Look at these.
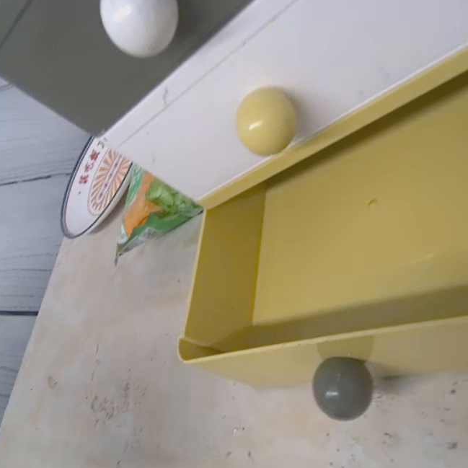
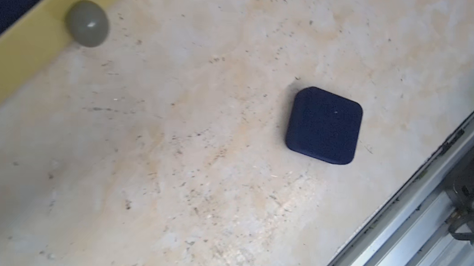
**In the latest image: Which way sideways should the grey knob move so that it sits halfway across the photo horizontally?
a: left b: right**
b

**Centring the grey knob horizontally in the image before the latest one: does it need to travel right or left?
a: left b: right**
a

